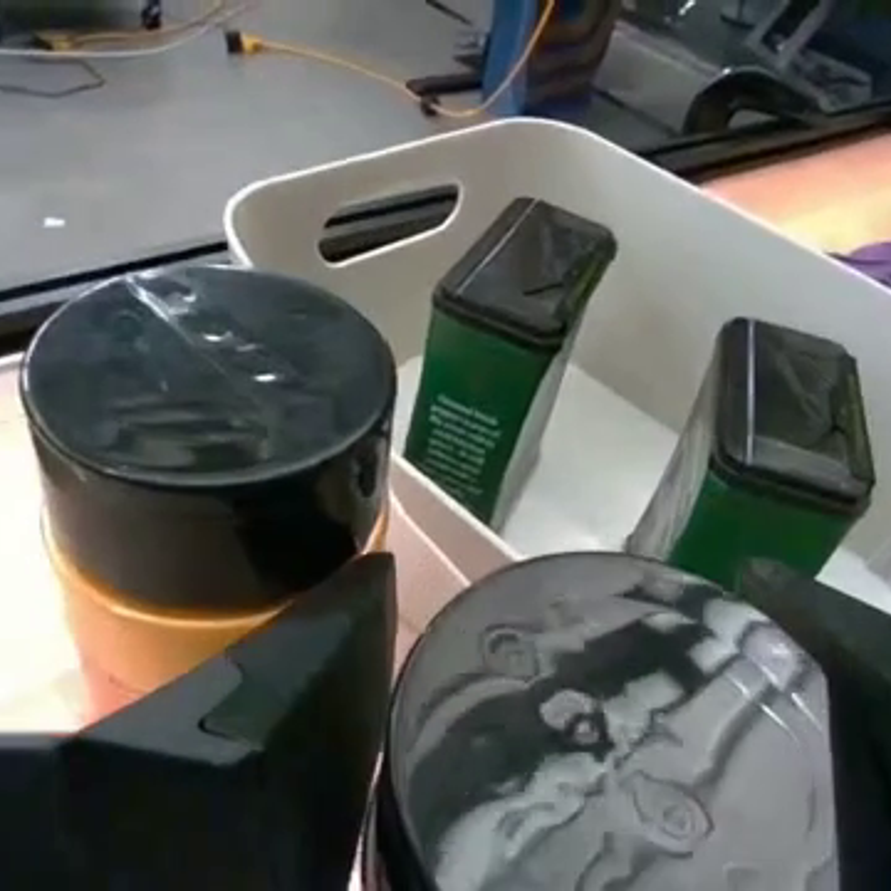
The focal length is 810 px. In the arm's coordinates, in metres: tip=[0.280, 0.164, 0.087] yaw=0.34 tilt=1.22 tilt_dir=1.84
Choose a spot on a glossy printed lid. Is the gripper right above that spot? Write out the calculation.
Glossy printed lid: at (615, 721)
Going straight down, the gripper lands at: (439, 874)
Gap right in the picture ≈ 0.001 m
Gap up in the picture ≈ -0.028 m (measured parallel to the ground, though from here the point appears above the landing spot)
Picture right, in the arm's axes = (cos(yaw), sin(yaw)) = (cos(0.34), sin(0.34)) = (0.943, 0.333)
Picture up, in the arm's axes = (-sin(yaw), cos(yaw)) = (-0.333, 0.943)
Move = gap right · picture right + gap up · picture up = 0.001 · (0.943, 0.333) + (-0.028) · (-0.333, 0.943) = (0.010, -0.026) m
Target = tip + move = (0.280, 0.164) + (0.010, -0.026) = (0.290, 0.138) m
Distance to move = √(0.010² + (-0.026)²) = 0.028 m
Lined up (within 0.02 m)? 0.028 ≥ 0.02, so no
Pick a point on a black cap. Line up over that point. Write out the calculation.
Black cap: at (206, 498)
Going straight down, the gripper lands at: (439, 874)
Gap right in the picture ≈ -0.044 m
Gap up in the picture ≈ -0.006 m (measured parallel to the ground, though from here the point appears above the landing spot)
Picture right, in the arm's axes = (cos(yaw), sin(yaw)) = (cos(0.34), sin(0.34)) = (0.943, 0.333)
Picture up, in the arm's axes = (-sin(yaw), cos(yaw)) = (-0.333, 0.943)
Move = gap right · picture right + gap up · picture up = -0.044 · (0.943, 0.333) + (-0.006) · (-0.333, 0.943) = (-0.039, -0.020) m
Target = tip + move = (0.280, 0.164) + (-0.039, -0.020) = (0.241, 0.144) m
Distance to move = √((-0.039)² + (-0.020)²) = 0.044 m
Lined up before moving (within 0.02 m)? 0.044 ≥ 0.02, so no
